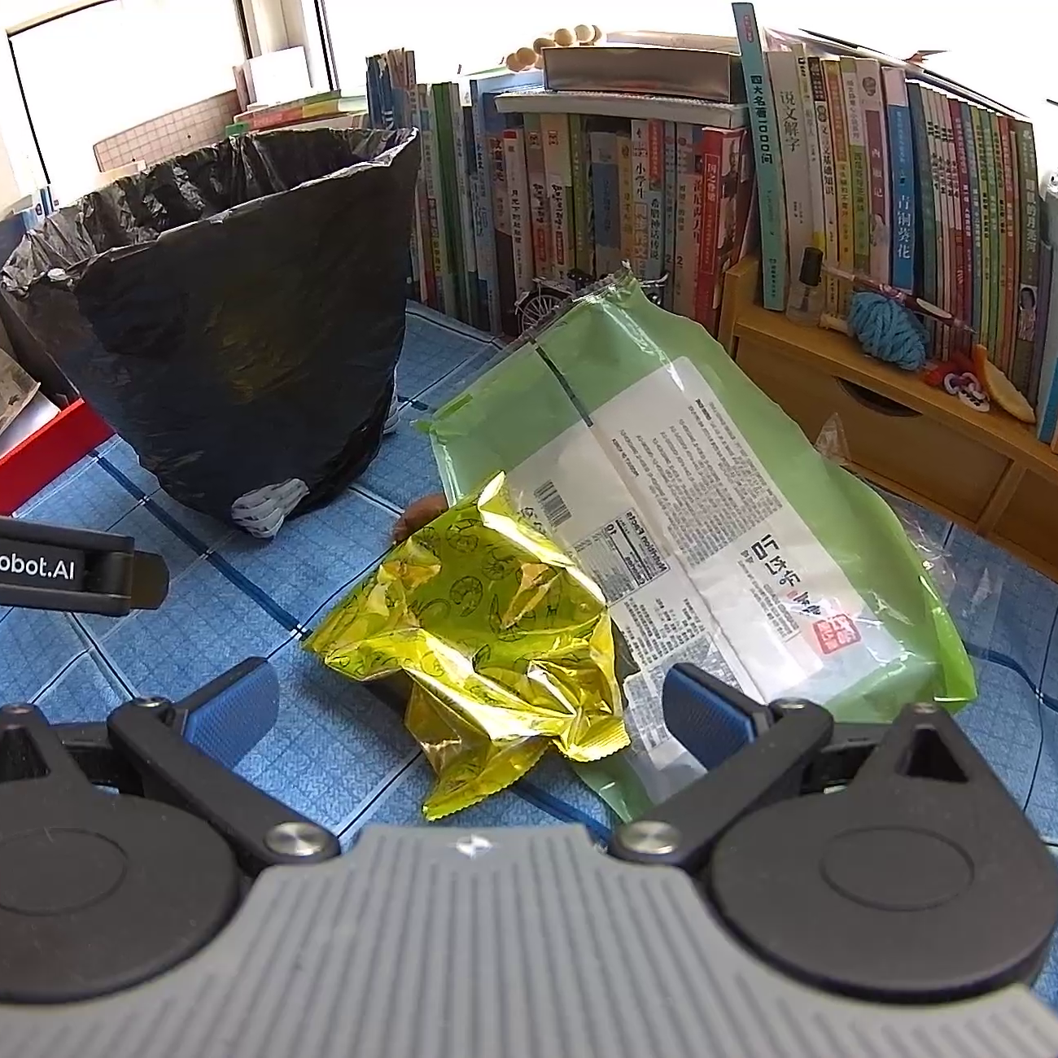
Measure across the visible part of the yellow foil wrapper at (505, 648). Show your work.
True size ~ 11.4 cm
Opposite edges: (407, 717), (597, 586)
Size in the image = sqrt((597 - 407)**2 + (717 - 586)**2) = 231 px
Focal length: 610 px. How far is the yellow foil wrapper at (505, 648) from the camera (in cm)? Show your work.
Distance from the camera = focal length * true size / size in the image = 610 * 11.4 / 231 = 30.1 cm
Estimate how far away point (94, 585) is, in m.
0.12
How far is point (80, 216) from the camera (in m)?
0.35
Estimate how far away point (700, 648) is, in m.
0.27
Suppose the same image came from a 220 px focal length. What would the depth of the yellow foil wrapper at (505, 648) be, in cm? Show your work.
Distance from the camera = focal length * true size / size in the image = 220 * 11.4 / 231 = 10.9 cm
